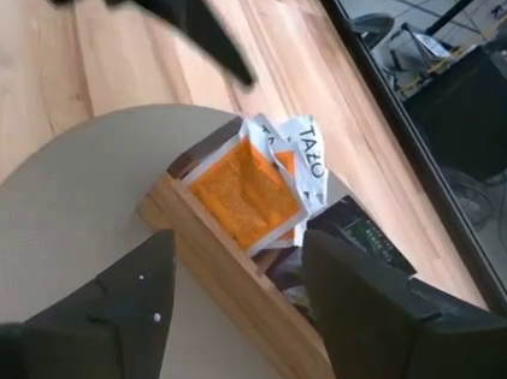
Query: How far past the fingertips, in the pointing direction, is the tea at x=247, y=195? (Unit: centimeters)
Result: 12.3 centimeters
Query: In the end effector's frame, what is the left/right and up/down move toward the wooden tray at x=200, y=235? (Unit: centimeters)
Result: left: 1.6 centimeters, down: 6.3 centimeters
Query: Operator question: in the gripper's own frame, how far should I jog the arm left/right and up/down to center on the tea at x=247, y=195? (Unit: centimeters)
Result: right: 1.3 centimeters, down: 3.7 centimeters
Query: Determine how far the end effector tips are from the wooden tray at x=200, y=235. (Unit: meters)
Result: 0.136 meters
